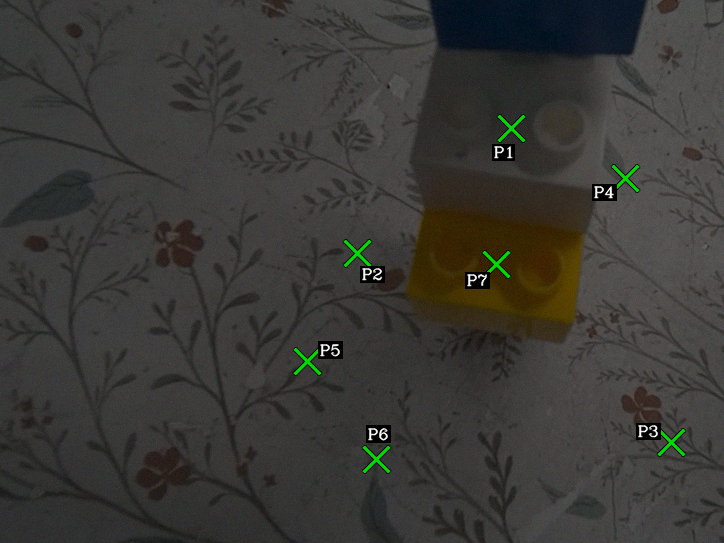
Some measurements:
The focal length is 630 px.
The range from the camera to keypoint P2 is 25 cm.
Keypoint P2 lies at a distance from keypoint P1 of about 15 cm.
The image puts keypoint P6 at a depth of 22 cm.
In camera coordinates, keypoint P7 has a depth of 12 cm.
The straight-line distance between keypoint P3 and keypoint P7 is 13 cm.
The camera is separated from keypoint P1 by 10 cm.
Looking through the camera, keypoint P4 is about 23 cm away.
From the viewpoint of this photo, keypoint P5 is 24 cm away.
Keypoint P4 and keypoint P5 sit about 14 cm from each other.
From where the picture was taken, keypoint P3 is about 20 cm away.
